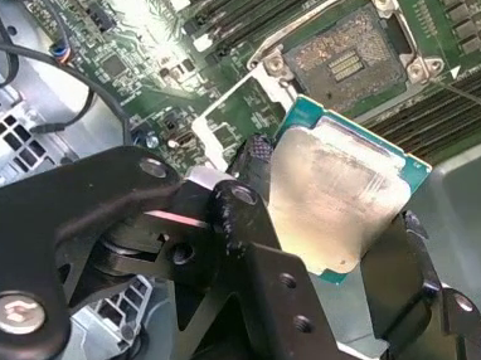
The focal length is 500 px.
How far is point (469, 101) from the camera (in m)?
0.311
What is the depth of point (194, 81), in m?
0.309
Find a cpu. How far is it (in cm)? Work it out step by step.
Location: (328, 198)
Opposite edges: (269, 160), (384, 226)
Span in the image = sqrt((384 - 269)**2 + (226 - 160)**2) = 133 px
Actual span ~ 3.8 cm
Depth = focal length * actual span / span in the image = 500 * 3.8 / 133 = 14.3 cm
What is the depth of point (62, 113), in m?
0.336
